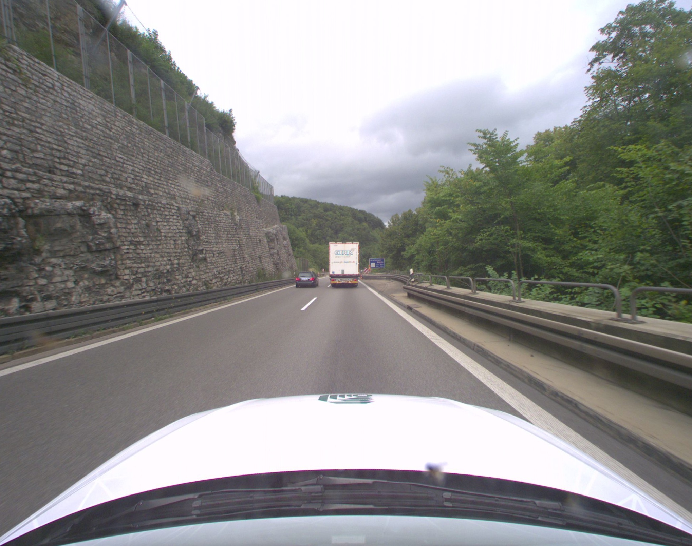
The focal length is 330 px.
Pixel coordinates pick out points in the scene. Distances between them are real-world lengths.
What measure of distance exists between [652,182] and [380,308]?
8.75 m

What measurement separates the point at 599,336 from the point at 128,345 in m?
8.09

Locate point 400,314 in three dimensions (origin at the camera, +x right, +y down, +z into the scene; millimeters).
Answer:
(1844, 1373, 11268)

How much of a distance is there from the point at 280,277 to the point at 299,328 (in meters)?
24.7

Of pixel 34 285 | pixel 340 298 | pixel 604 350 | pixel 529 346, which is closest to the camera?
pixel 604 350

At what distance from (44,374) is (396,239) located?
5225 centimetres

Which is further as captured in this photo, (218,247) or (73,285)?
(218,247)

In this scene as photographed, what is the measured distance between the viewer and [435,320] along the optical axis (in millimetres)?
8977

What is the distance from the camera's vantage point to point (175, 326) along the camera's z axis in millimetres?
9324

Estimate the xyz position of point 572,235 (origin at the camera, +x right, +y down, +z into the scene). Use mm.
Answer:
(9720, -1618, 14292)

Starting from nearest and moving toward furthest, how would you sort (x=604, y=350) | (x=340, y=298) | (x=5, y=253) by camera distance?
(x=604, y=350), (x=5, y=253), (x=340, y=298)

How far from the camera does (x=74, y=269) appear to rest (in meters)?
8.45

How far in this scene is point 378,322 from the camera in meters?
9.50

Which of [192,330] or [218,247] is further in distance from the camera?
[218,247]

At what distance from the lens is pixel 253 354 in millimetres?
6158

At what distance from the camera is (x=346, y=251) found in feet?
88.8

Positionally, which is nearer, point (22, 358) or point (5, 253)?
point (22, 358)

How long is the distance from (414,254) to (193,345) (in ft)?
155

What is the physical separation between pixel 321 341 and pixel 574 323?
4.50m

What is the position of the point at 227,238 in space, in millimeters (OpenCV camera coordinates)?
(-7542, -2190, 20636)

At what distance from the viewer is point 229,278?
63.5 ft

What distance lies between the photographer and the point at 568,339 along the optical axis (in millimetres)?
4381

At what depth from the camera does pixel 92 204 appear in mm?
9526
